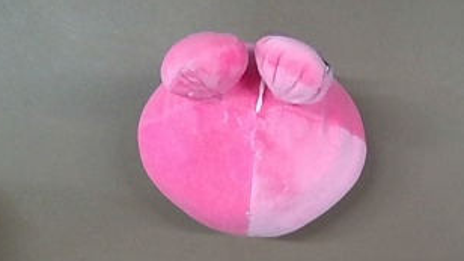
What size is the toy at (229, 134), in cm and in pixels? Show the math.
Actual span ≈ 18.6 cm
Edges: (137, 132), (365, 139)
Span in the image = √((365 − 137)² + (139 − 132)²) = 228 px
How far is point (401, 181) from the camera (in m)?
0.560
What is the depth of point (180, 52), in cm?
37.0
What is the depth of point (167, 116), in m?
0.442
